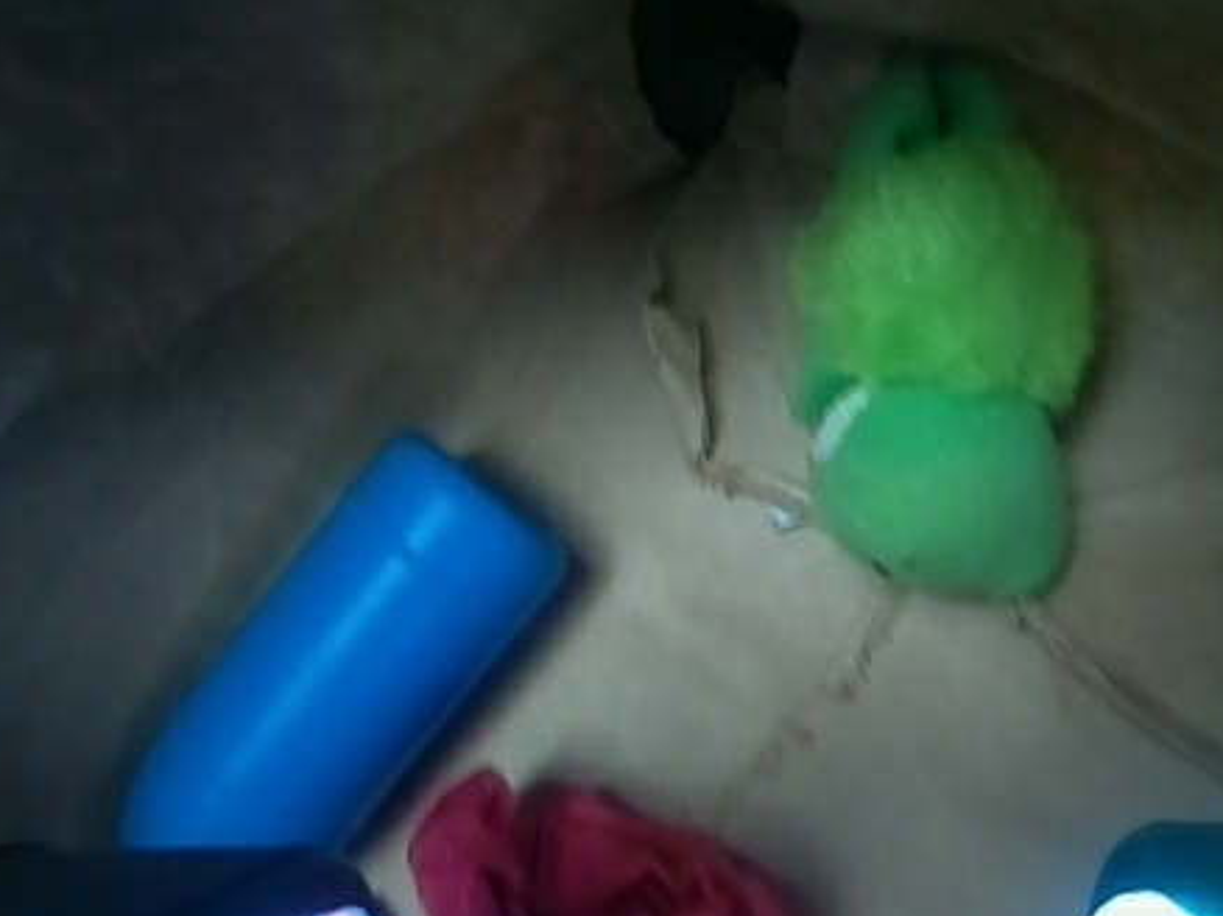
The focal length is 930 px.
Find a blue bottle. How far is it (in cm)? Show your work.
Position in the image: (420, 579)
Endpoints: (252, 621), (418, 754)
Size in pixels = sqrt((418 - 252)**2 + (754 - 621)**2) = 213 px
Real size ~ 3.1 cm
Depth = focal length * real size / size in pixels = 930 * 3.1 / 213 = 13.5 cm
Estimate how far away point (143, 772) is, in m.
0.135
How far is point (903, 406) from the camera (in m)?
0.123
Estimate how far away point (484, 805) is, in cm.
12.8
